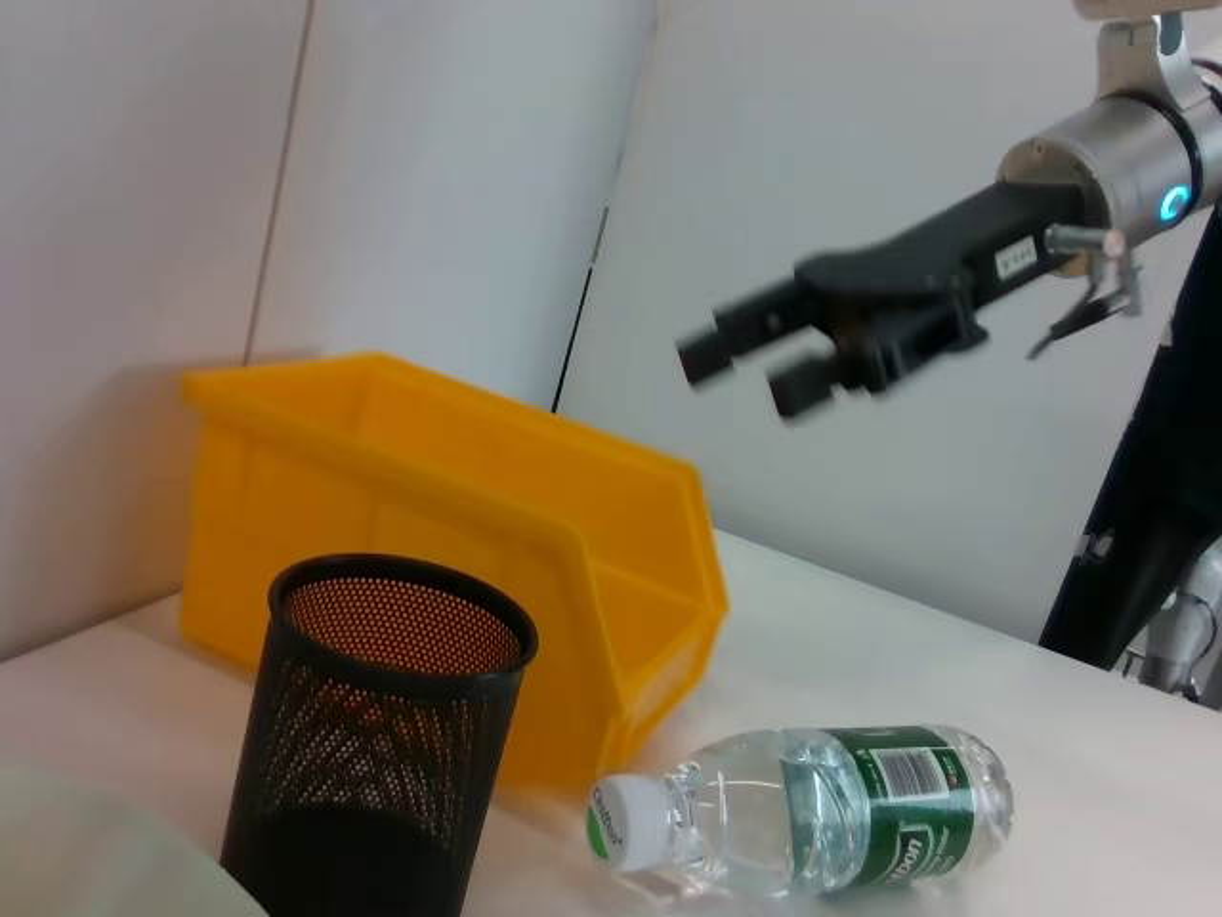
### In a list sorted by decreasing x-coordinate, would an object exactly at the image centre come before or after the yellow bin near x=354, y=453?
Before.

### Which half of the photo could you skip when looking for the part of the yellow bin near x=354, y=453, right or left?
Right.

